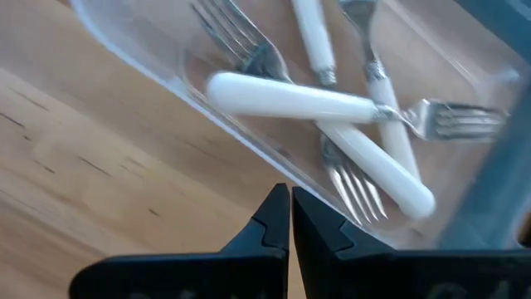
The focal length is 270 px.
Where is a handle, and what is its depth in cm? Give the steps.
Pixel: (401, 185)
Opposite edges: (337, 122), (430, 214)
Size in pixels = √((430 - 337)² + (214 - 122)²) = 131 px
Actual size ≈ 7.5 cm
Depth = focal length · actual size / size in pixels = 270 · 7.5 / 131 = 15.5 cm
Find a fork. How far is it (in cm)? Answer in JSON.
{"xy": [235, 33], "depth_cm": 15.3}
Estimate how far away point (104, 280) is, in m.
0.034
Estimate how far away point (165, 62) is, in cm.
14.8
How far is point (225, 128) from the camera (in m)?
0.154
